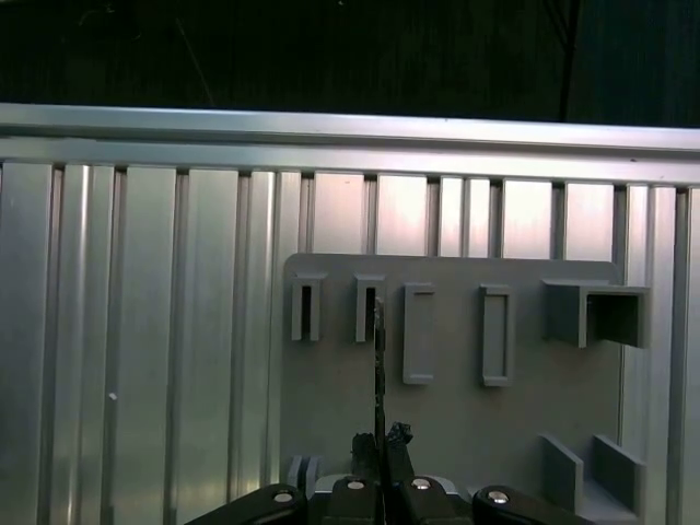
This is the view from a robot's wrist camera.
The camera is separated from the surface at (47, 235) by 11 in.
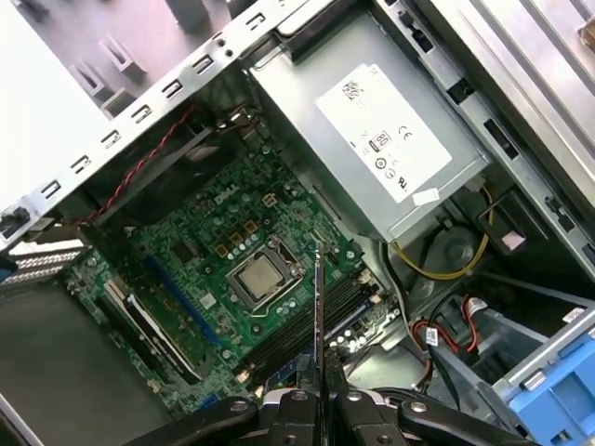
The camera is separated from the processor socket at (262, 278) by 14 in.
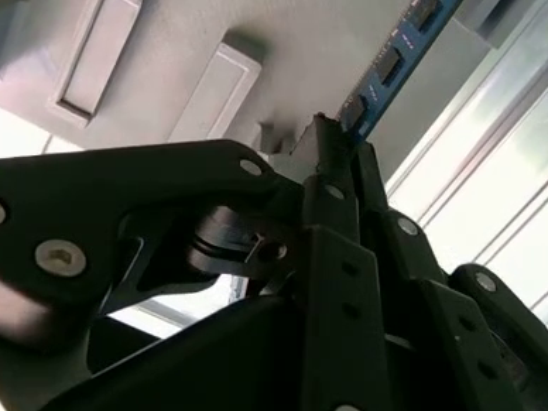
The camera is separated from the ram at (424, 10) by 6 in.
